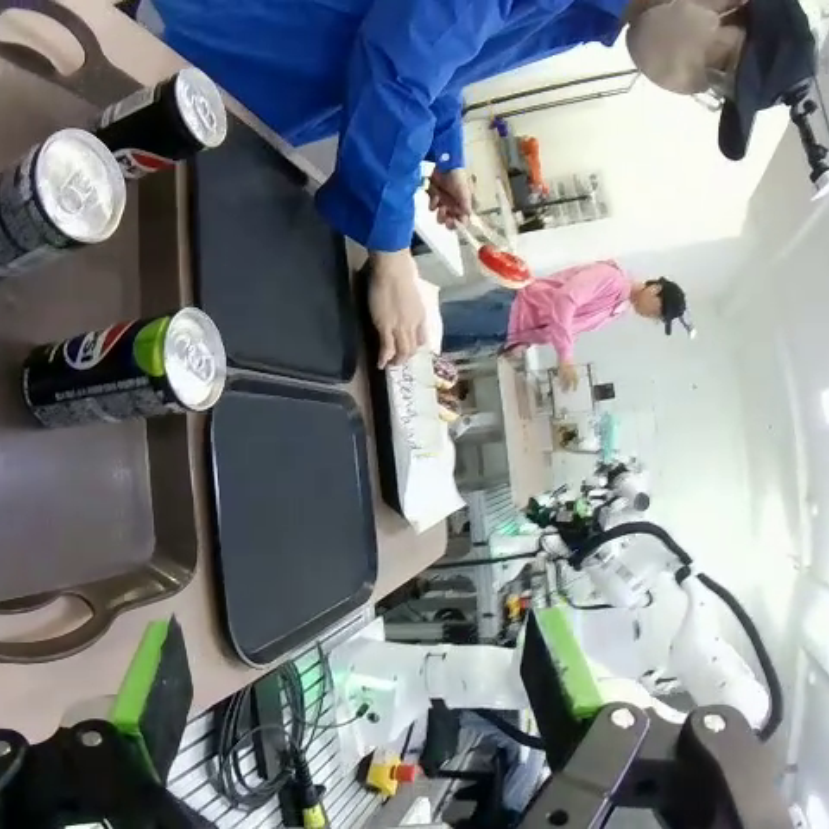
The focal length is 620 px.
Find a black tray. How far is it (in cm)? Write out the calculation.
Pixel: (294, 513)
Edges: (285, 383), (301, 645)
Size in pixels = sqrt((301 - 285)^2 + (645 - 383)^2) = 262 px
Real size ≈ 27.1 cm
Distance from the camera = focal length * real size / size in pixels = 620 * 27.1 / 262 = 64.1 cm
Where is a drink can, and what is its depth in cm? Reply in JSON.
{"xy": [177, 120], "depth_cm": 30.6}
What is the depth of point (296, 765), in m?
0.850
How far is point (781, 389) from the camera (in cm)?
376.2
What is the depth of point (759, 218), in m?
3.807
